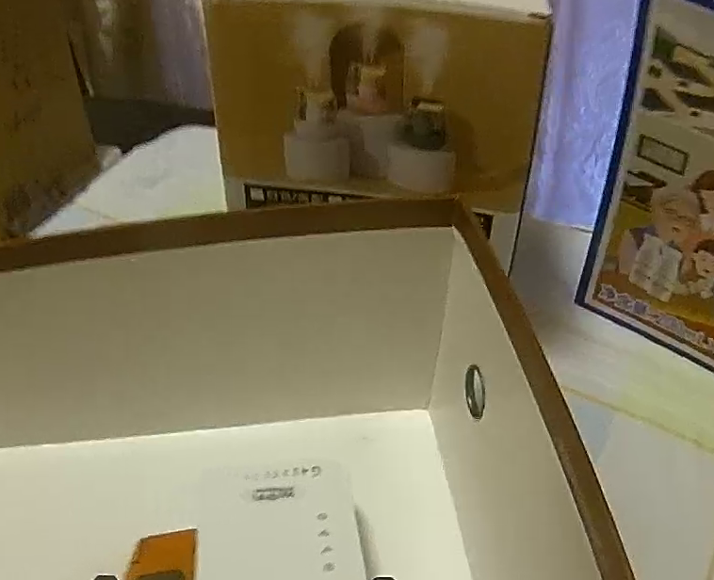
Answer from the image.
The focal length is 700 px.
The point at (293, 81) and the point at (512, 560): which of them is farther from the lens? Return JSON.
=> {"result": "point at (293, 81)"}
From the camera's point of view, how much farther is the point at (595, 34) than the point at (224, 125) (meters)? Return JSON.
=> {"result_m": 0.84}
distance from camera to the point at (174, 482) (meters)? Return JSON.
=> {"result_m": 0.29}
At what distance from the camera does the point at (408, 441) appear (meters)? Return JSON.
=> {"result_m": 0.31}
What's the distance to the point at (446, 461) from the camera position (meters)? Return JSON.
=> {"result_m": 0.30}
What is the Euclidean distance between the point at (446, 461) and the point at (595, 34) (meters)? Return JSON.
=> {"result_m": 1.05}
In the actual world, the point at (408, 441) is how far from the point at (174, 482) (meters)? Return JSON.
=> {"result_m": 0.11}
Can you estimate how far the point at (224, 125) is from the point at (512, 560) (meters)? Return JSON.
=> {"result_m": 0.20}
